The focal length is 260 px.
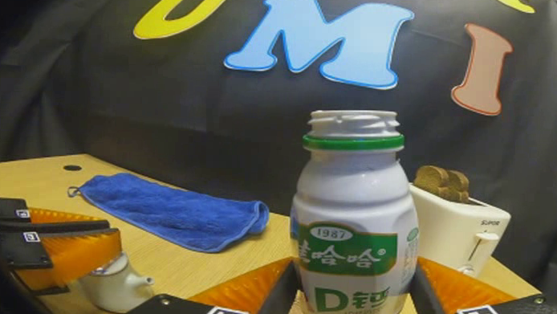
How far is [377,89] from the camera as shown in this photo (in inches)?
18.96

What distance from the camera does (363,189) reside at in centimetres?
9.4

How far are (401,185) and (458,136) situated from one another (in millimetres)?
476

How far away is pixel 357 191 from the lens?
0.308 feet

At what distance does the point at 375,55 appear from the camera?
1.566ft

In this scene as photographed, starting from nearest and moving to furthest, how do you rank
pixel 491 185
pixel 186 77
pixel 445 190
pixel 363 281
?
1. pixel 363 281
2. pixel 445 190
3. pixel 491 185
4. pixel 186 77

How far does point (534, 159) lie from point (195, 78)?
81.9cm

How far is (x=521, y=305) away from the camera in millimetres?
48

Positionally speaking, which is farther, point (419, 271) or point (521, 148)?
point (521, 148)

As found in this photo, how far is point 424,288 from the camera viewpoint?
8.9 centimetres

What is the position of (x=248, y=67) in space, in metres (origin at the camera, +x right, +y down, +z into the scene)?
(-0.070, -0.216, 0.536)

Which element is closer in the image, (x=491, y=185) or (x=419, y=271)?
(x=419, y=271)

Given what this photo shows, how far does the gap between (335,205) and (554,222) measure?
2.437 feet

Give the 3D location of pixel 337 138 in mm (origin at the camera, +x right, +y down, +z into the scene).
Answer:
(22, -8, 98)

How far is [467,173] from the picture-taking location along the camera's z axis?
0.45 meters

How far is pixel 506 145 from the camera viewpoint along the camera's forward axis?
1.375 feet

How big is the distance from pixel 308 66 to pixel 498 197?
0.53 m

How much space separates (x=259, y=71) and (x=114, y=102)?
0.45m

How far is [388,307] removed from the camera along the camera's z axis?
100 mm

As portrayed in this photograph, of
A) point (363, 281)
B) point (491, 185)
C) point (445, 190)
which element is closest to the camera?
point (363, 281)

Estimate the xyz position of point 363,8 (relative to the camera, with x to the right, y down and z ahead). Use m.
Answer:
(0.164, -0.380, 0.477)

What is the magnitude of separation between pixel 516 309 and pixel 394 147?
8.8 cm
